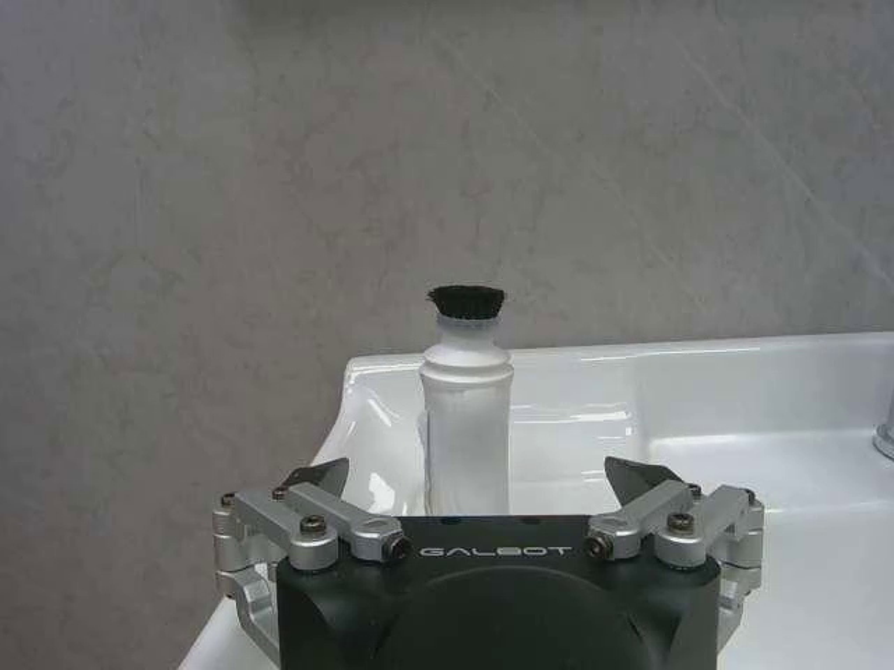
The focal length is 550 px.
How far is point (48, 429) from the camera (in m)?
0.47
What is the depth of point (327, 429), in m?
0.46
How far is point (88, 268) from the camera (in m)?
0.43
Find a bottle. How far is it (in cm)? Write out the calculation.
Pixel: (470, 411)
Edge pixels: (425, 399), (509, 399)
Size in the image = 509 − 425 = 84 px
Actual size ≈ 3.5 cm
Distance from the camera = focal length × actual size / size in the image = 550 × 3.5 / 84 = 22.9 cm
